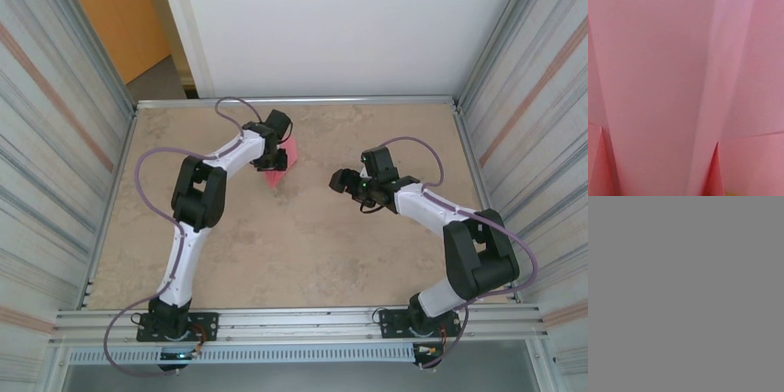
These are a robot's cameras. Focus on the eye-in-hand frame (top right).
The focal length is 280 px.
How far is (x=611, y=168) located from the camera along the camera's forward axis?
3.29 inches

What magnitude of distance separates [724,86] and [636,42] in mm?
28

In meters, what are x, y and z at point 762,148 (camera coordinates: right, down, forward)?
(0.023, 0.016, 0.088)

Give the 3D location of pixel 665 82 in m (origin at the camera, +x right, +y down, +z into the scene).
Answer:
(-0.006, -0.004, 0.076)

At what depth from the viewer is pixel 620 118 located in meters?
0.08

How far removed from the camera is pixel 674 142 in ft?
0.26

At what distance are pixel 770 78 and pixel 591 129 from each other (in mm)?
57

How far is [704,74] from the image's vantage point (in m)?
0.08

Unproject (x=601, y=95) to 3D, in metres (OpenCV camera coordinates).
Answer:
(-0.025, -0.001, 0.081)

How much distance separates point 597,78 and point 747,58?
0.04m

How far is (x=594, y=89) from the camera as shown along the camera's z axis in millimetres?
80

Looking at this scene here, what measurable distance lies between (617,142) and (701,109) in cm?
2.7

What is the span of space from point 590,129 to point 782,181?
0.201 ft

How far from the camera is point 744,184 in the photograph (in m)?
0.09

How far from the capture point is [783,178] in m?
0.09

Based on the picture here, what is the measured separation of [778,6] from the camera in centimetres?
8.6

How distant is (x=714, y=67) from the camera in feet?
0.26
